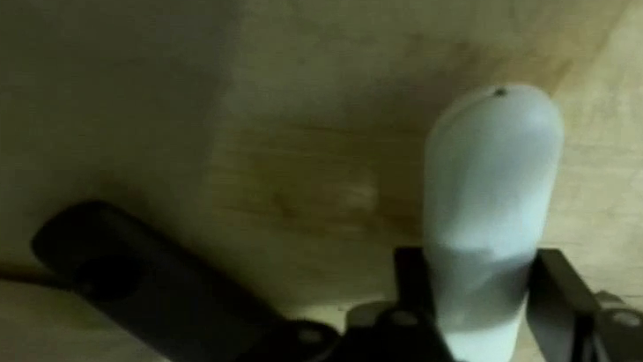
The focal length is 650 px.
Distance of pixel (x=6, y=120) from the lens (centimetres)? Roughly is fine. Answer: 13 centimetres.
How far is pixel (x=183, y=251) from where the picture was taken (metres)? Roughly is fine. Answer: 0.16 metres.
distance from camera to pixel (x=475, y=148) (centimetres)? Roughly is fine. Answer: 13 centimetres.
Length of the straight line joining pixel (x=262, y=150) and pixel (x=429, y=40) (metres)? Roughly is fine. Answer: 0.04 metres.
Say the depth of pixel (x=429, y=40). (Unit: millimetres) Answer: 133 millimetres.
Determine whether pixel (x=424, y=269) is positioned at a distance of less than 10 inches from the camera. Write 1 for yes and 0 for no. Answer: 1
